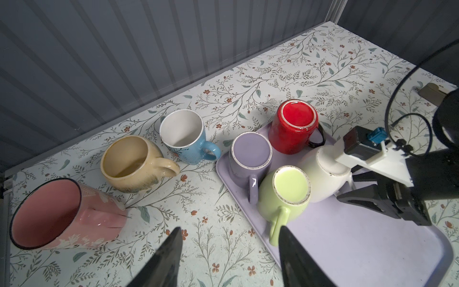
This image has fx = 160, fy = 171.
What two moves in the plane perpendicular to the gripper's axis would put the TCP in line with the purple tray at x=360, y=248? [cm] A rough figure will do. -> 23 cm to the right, 20 cm down.
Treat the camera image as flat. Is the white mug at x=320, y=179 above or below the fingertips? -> Above.
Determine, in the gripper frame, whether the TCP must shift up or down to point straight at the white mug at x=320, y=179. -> Down.
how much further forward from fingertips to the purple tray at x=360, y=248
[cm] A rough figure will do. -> 11 cm.
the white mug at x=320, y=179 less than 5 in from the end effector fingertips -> No.
